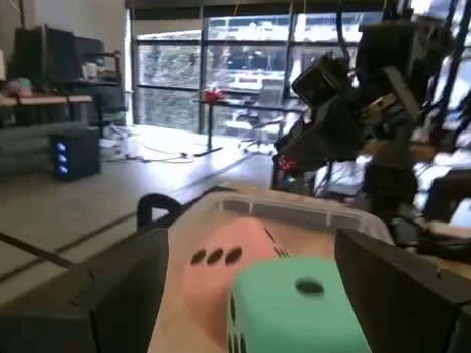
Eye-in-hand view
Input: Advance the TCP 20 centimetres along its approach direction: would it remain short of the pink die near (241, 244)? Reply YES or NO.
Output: NO
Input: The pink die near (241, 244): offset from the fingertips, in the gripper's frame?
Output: 0.1 centimetres to the right, 7.3 centimetres down and 12.5 centimetres forward
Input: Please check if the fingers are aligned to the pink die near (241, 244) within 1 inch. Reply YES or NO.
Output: NO
